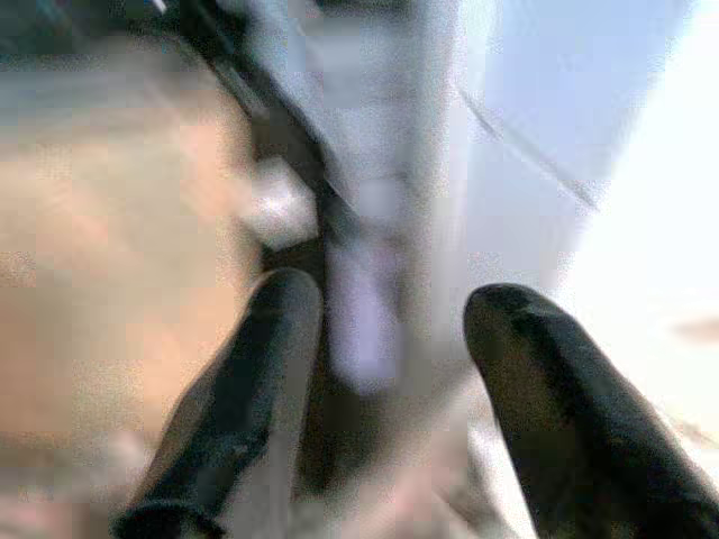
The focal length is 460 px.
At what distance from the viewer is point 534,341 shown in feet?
0.242

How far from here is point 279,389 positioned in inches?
2.48

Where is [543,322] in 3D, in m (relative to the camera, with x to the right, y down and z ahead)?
(0.031, 0.010, 0.076)

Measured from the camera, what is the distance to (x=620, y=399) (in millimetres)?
62

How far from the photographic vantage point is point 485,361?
0.298 ft

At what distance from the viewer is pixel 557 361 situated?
6.8 cm

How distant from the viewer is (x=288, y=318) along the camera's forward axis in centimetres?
7.7

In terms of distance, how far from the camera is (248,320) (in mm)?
74

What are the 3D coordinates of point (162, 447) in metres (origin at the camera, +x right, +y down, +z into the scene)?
(-0.026, 0.024, 0.060)

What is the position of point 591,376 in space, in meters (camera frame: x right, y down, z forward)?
(0.033, 0.016, 0.065)

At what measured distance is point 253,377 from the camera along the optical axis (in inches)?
2.45

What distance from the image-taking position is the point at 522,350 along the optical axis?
0.075 m
